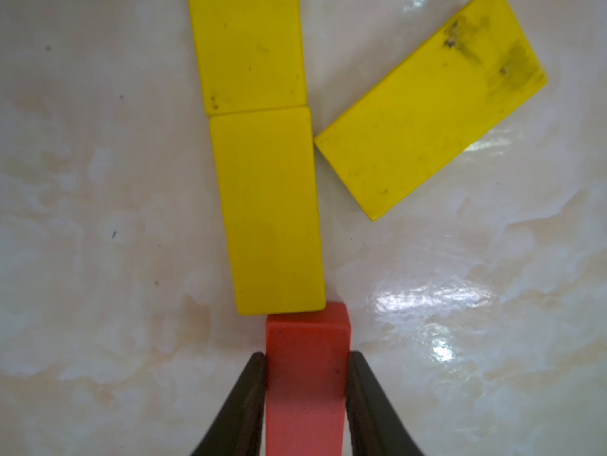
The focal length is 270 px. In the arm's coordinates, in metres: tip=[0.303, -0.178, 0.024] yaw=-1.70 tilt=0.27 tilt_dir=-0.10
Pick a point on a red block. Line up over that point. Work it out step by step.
Red block: pixel (306, 375)
Going straight down, the gripper lands at: (308, 364)
Gap right in the picture ≈ 0.000 m
Gap up in the picture ≈ 0.000 m
Picture right, in the arm's axes = (cos(yaw), sin(yaw)) = (cos(-1.70), sin(-1.70)) = (-0.129, -0.992)
Picture up, in the arm's axes = (-sin(yaw), cos(yaw)) = (0.992, -0.129)
Move = gap right × picture right + gap up × picture up = 0.000 × (-0.129, -0.992) + 0.000 × (0.992, -0.129) = (0.000, 0.000) m
Goal = tip + move = (0.303, -0.178) + (0.000, 0.000) = (0.303, -0.178) m
Distance to move = √(0.000² + 0.000²) = 0.000 m
Lined up before the move (within 0.02 m)? 0.000 < 0.02, so yes
